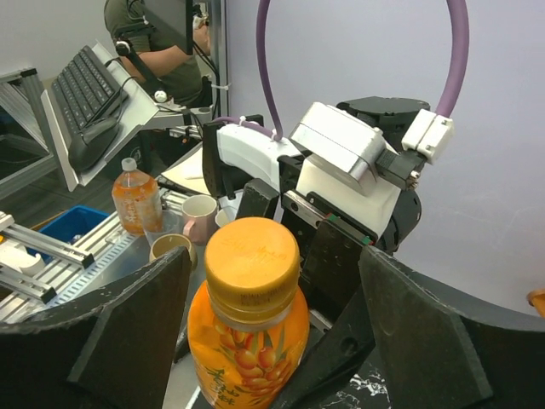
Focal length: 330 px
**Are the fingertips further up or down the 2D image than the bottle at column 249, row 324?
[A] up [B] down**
[A]

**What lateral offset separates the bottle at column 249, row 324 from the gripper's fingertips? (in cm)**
1.0 cm to the left

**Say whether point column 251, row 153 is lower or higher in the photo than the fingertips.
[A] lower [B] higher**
[B]

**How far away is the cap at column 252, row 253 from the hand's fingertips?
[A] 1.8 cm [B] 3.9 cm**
[A]

